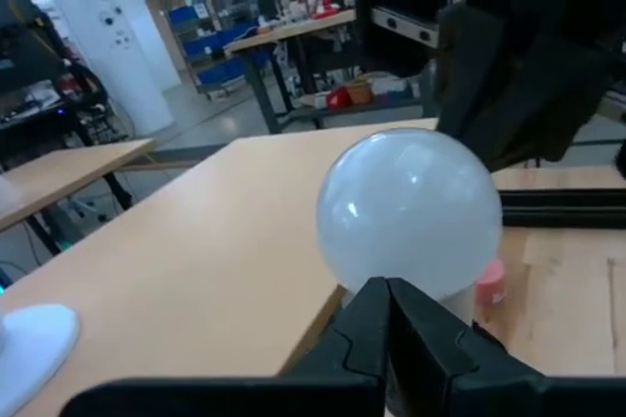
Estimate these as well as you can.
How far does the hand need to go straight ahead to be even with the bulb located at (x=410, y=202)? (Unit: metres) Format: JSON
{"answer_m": 0.02}
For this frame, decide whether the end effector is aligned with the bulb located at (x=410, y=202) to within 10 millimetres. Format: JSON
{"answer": false}
